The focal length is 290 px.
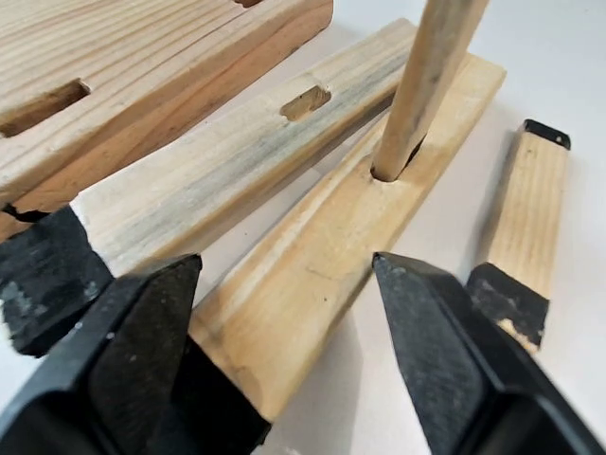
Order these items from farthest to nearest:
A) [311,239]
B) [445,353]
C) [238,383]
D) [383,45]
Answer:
[383,45] > [311,239] > [238,383] > [445,353]

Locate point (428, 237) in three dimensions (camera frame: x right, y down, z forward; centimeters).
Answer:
(6.3, -0.3, 13.5)

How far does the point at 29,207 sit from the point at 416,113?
5.46 inches

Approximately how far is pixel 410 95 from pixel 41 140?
12.8cm

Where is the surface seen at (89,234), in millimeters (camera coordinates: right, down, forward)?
(-70, -3, 99)

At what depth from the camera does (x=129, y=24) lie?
144 millimetres

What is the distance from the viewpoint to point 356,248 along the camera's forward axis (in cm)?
10.5

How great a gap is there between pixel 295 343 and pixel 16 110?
5.36 inches

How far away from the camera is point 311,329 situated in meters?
0.09

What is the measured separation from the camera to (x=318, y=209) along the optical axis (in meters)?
0.11

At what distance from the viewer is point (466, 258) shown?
0.434ft

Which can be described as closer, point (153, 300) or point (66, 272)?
point (153, 300)

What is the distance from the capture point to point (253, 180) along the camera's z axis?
0.12 meters

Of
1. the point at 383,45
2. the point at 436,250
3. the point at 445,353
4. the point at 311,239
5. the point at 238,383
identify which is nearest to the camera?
the point at 445,353

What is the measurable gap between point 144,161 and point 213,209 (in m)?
0.04

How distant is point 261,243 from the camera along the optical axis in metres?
0.10

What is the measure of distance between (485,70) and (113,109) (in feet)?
0.62

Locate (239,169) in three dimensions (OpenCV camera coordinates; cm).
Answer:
(-2.2, -3.1, 11.8)

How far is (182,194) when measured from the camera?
110 mm

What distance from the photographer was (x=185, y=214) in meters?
0.11

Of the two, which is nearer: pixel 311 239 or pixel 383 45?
pixel 311 239

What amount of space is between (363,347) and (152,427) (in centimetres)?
7.6

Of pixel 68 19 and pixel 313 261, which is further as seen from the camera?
pixel 68 19
